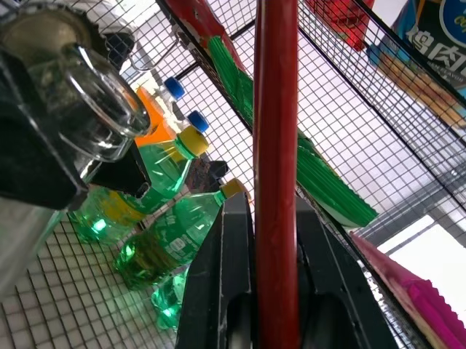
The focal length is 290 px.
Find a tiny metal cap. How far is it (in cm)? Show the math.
Location: (196, 143)
Edges: (183, 130), (204, 151)
Size in pixels = √((204 − 183)² + (151 − 130)²) = 30 px
Actual size ≈ 2.8 cm
Depth = focal length × actual size / size in pixels = 290 × 2.8 / 30 = 27.1 cm
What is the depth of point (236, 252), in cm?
6.8
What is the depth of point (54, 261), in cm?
23.9
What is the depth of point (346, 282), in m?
0.06
